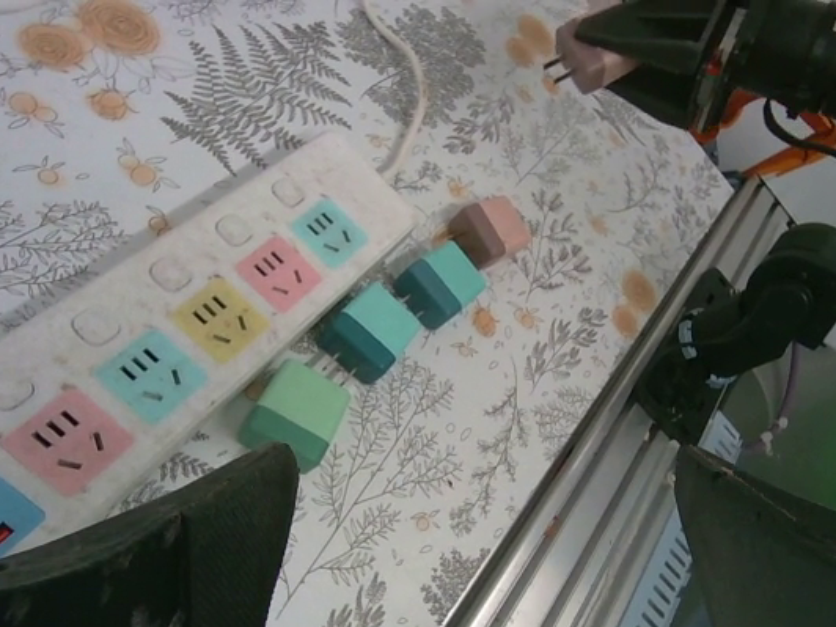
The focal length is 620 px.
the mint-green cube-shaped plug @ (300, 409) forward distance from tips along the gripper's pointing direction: 10.4 centimeters
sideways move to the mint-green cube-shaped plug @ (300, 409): 9.1 centimeters left
